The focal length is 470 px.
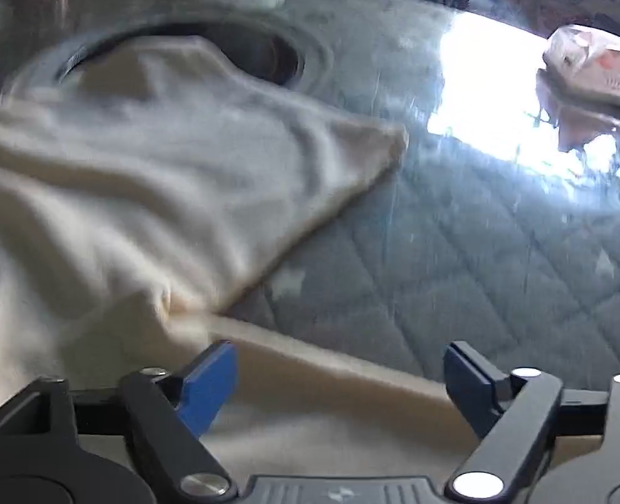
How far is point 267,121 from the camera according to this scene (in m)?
0.323

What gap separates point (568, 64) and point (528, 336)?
352mm

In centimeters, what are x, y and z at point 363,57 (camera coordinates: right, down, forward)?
(5.0, -18.7, 42.0)

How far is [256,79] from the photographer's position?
37.9 centimetres

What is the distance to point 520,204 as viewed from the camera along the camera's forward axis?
29.0 cm

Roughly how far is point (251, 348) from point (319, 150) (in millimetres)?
159

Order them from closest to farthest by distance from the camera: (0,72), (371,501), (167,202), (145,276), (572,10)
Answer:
(371,501)
(145,276)
(167,202)
(0,72)
(572,10)

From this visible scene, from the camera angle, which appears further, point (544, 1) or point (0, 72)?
point (544, 1)

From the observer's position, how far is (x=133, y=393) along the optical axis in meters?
0.085

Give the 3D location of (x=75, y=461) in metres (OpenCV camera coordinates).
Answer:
(-0.036, 0.031, 0.059)

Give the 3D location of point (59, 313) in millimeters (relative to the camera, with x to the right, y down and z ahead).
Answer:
(-119, 30, 197)

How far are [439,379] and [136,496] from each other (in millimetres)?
171

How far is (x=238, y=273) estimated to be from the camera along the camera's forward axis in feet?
0.749

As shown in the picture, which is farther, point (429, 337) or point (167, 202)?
point (167, 202)

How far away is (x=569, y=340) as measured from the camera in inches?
8.62

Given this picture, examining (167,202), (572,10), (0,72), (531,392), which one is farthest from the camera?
(572,10)

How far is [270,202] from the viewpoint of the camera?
26.4cm

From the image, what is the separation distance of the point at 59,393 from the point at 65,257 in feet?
0.515

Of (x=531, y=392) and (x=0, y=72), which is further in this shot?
(x=0, y=72)

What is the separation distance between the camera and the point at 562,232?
10.84 inches

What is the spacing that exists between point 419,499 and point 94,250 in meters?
0.214

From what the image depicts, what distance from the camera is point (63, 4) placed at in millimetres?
516

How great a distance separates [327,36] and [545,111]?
23.5 cm
